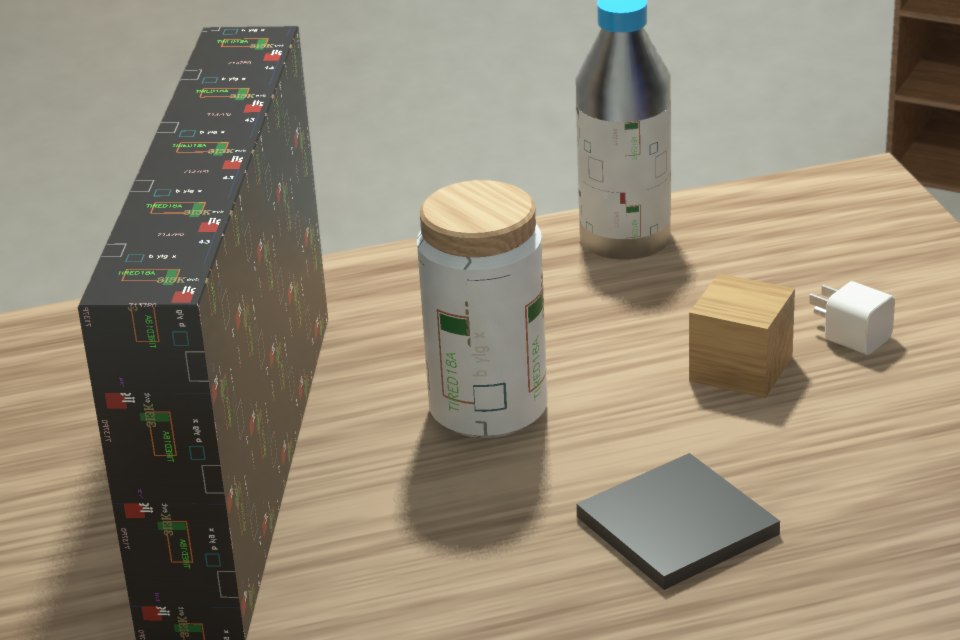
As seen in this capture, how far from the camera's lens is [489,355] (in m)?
1.145

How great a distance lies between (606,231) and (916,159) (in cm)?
203.5

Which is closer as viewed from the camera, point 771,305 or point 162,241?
point 162,241

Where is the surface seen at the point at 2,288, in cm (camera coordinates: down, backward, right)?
(-4.6, -308.6, -70.0)

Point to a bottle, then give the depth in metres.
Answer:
[624,137], 1.295 metres

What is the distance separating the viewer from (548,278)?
1326mm

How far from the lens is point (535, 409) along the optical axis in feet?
3.871

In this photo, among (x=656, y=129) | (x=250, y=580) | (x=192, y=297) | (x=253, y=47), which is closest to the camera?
(x=192, y=297)

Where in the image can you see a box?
(209, 334)

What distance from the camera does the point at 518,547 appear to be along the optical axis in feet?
3.596

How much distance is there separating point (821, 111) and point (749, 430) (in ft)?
7.678

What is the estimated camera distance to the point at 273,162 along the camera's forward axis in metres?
1.116

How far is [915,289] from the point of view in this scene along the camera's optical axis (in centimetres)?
129.4

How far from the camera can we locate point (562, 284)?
1319 millimetres

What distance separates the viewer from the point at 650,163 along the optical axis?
130.9 cm

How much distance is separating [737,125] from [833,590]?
95.13 inches

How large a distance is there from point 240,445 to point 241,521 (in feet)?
0.123

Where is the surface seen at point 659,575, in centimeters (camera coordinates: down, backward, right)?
(12.9, -106.0, 9.0)

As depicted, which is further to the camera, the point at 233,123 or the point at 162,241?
the point at 233,123
